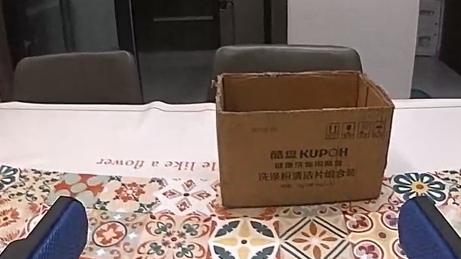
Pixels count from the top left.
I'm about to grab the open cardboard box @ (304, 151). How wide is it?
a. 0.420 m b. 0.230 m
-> b.
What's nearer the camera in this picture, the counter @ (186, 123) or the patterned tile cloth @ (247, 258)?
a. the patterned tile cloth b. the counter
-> a.
